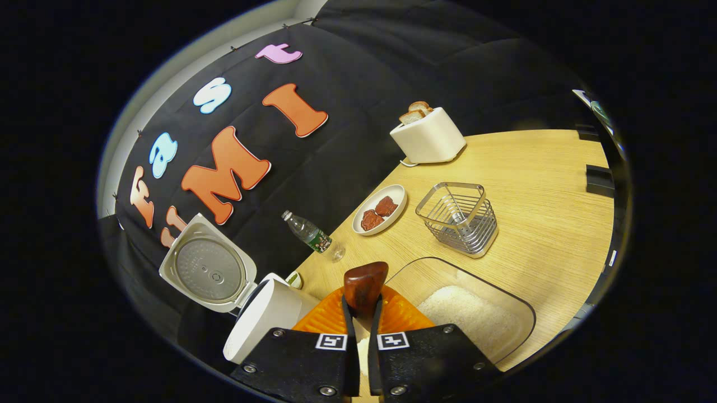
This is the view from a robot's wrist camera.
> From this vantage point, how far off is the spot at <239, 234>, in millimetres? Digits only.
635
> Of the spot at <241, 262> and the spot at <288, 275>, which has the smaller depth?
spot at <241, 262>
> Is the spot at <236, 282> nearer the camera than the spot at <248, 149> is? Yes or no?
yes
> Assess if the spot at <452, 225> is at a larger distance from the camera than the spot at <254, 202>. Yes or no?
no
> Taking depth into account, what's the distance between the spot at <241, 262> and the spot at <248, 149>, in millimetres? Digits only.
490
> Give an estimate of the distance between the spot at <254, 202> and the spot at <239, 234>. (Unit: millimetres) Digits only.
182
